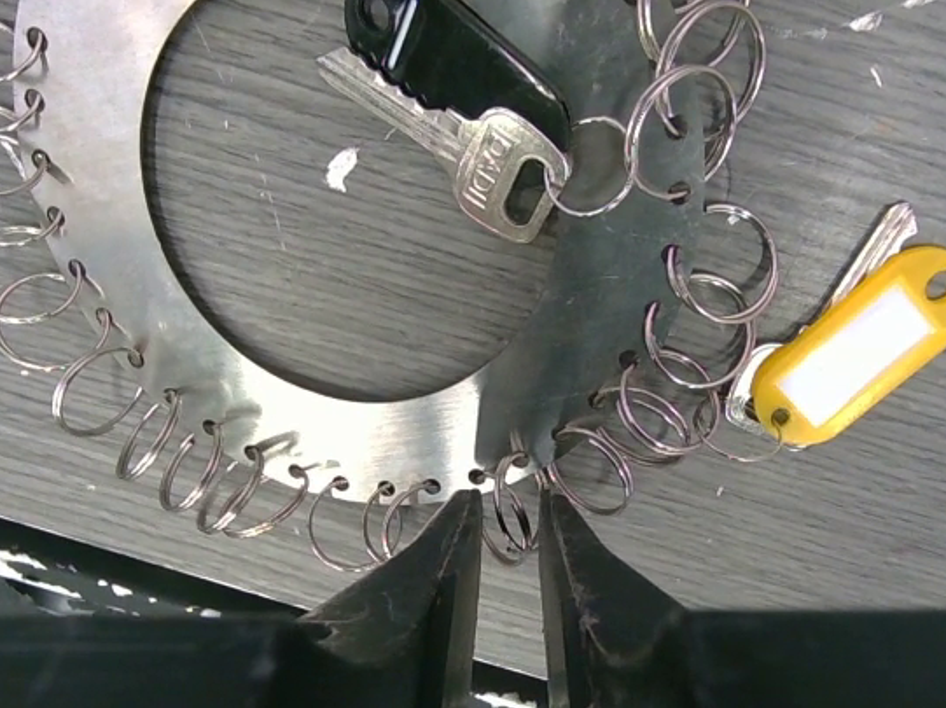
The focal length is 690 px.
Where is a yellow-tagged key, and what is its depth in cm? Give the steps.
Pixel: (896, 322)
Opposite edges: (835, 306), (898, 385)
Span in the image = √((898 - 835)² + (385 - 306)²) = 101 px
Actual span ≈ 2.1 cm
Depth = focal length · actual span / span in the image = 690 · 2.1 / 101 = 14.3 cm
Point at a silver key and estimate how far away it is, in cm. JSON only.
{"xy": [486, 151], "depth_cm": 12.8}
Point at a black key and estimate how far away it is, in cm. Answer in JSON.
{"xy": [429, 46], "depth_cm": 12.0}
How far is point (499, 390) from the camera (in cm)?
15.1
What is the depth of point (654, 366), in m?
0.146
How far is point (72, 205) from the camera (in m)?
0.147
